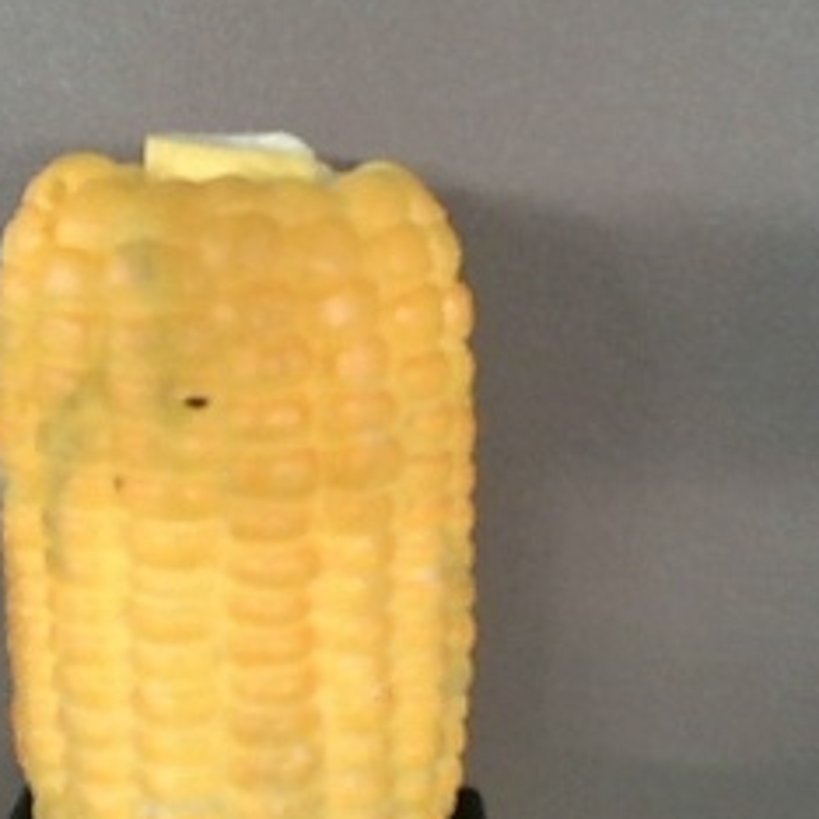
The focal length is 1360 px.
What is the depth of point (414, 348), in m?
0.128
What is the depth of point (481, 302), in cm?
16.0
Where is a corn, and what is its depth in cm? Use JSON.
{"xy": [225, 428], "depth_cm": 12.1}
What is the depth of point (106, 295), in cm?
12.1
